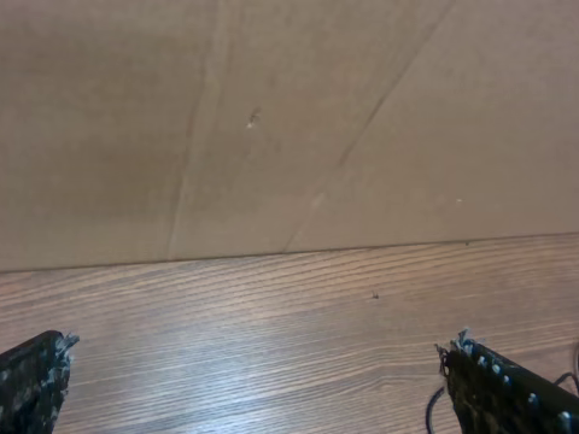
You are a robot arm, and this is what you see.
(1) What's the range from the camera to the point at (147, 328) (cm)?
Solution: 40.5 centimeters.
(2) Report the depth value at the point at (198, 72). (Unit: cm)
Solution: 24.2 centimeters.
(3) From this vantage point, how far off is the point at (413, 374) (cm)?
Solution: 47.6 centimeters.
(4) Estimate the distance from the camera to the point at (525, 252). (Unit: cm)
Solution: 64.5 centimeters.
